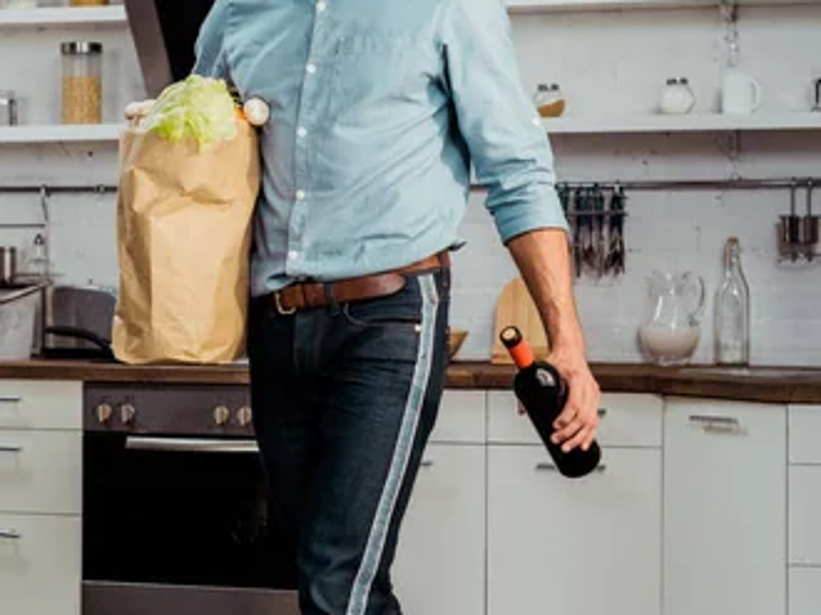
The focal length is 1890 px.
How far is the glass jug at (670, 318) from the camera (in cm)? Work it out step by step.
Edges: (674, 271), (665, 365)
True size ≈ 22.8 cm
Size in the image = √((674 − 665)² + (365 − 271)²) = 94 px
Distance = focal length × true size ÷ size in the image = 1890 × 22.8 ÷ 94 = 458.4 cm
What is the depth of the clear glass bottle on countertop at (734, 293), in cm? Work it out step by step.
Edges: (732, 236), (732, 366)
True size ≈ 31.7 cm
Size in the image = 366 − 236 = 130 px
Distance = focal length × true size ÷ size in the image = 1890 × 31.7 ÷ 130 = 460.9 cm
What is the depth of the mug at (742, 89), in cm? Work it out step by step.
Edges: (738, 68), (738, 116)
True size ≈ 11.5 cm
Size in the image = 116 − 68 = 48 px
Distance = focal length × true size ÷ size in the image = 1890 × 11.5 ÷ 48 = 452.8 cm
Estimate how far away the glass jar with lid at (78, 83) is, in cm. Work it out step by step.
Edges: (81, 41), (82, 124)
True size ≈ 22.1 cm
Size in the image = √((82 − 81)² + (124 − 41)²) = 83 px
Distance = focal length × true size ÷ size in the image = 1890 × 22.1 ÷ 83 = 503.2 cm
